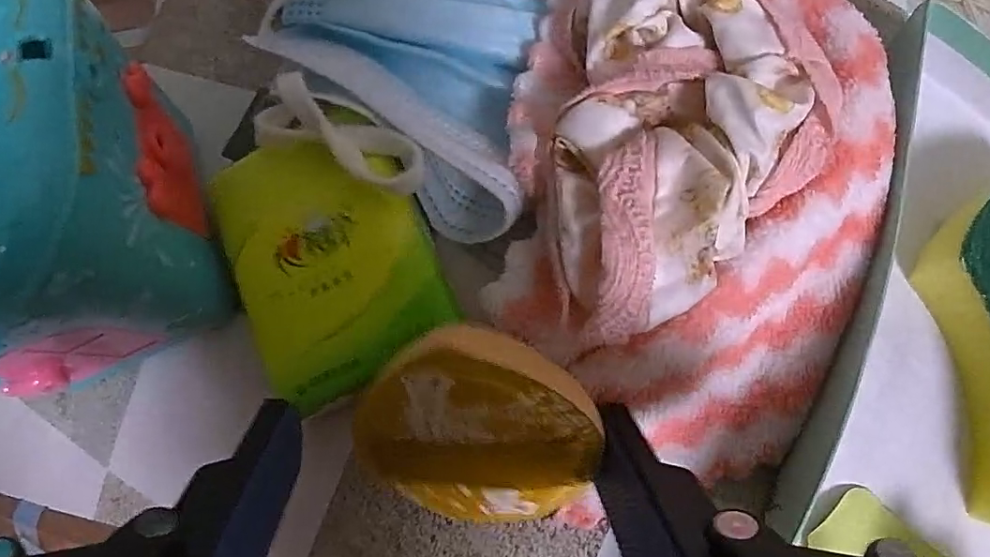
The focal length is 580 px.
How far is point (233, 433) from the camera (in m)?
0.141
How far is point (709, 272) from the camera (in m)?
0.095
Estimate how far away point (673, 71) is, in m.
0.105
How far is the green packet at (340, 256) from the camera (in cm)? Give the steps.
Physical size ≈ 4.6 cm
Endpoints: (239, 298), (424, 223)
Size in pixels = √((424 - 239)² + (298 - 223)²) = 200 px
Depth = focal length · physical size / size in pixels = 580 · 4.6 / 200 = 13.3 cm
